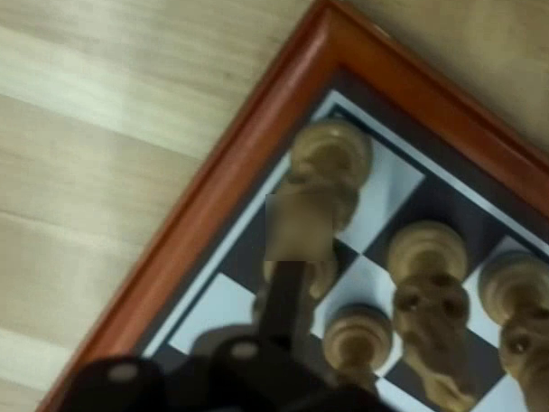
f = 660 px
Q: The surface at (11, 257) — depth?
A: It's about 30.2 centimetres away.
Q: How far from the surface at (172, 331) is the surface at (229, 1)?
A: It's about 13.2 centimetres.
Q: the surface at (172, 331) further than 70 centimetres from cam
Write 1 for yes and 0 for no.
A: 0
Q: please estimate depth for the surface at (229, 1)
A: 25.1 centimetres.
